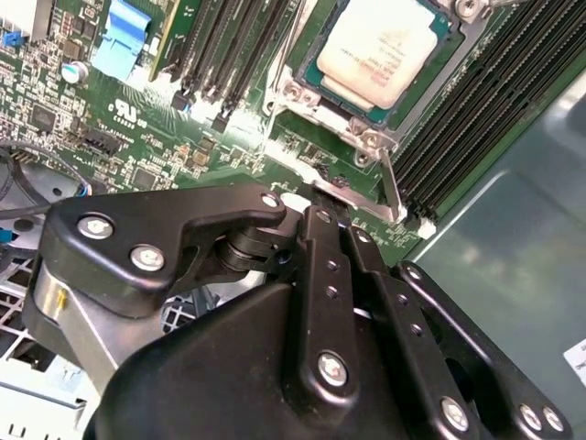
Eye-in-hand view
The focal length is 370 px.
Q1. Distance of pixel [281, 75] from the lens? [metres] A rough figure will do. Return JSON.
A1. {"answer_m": 0.17}

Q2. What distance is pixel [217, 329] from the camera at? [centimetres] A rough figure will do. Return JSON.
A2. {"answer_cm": 7}

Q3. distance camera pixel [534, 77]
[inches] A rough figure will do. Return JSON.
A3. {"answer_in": 7}

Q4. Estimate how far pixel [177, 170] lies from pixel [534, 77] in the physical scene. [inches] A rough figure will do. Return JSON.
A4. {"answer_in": 7}

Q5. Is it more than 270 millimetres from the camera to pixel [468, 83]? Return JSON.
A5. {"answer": false}

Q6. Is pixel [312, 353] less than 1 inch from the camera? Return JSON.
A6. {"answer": false}

